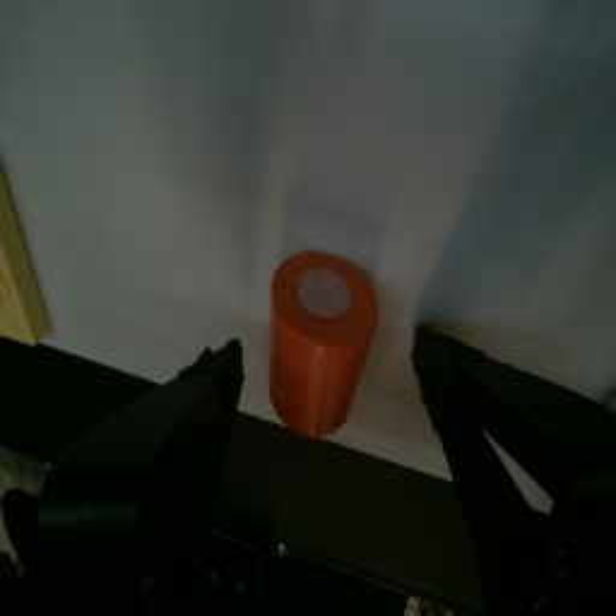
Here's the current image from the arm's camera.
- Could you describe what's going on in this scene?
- An orange cylinder with a pale round patch on its top stands on a whitish surface, between two dark gripper jaws. A dark strip runs along the lower edge of the surface, and a piece of yellowish wood shows at the left. The lighting is dim, with soft shadows across the surface.
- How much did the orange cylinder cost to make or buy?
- I can't tell what the orange cylinder cost from a photo.
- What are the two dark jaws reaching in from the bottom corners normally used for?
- They are normally used for gripping and picking up objects.
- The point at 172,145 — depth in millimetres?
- 143 mm
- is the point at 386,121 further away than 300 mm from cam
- No
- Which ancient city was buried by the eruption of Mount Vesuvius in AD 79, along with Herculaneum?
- Pompeii was buried by that eruption.
